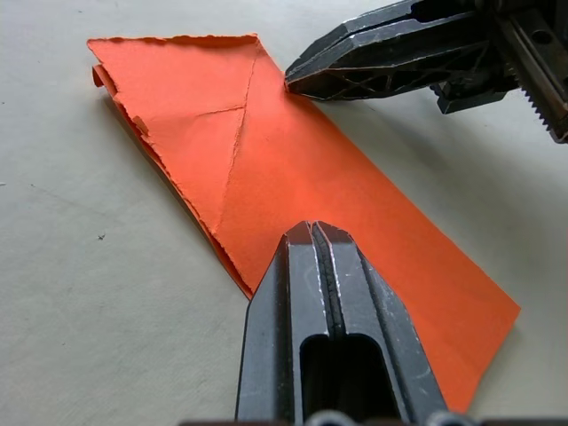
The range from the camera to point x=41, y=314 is 81 mm.
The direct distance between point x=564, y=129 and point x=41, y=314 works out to 155 mm.
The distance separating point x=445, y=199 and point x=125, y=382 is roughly 132 mm.
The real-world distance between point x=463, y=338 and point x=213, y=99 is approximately 110 mm.
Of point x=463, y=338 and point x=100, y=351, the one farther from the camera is point x=463, y=338.
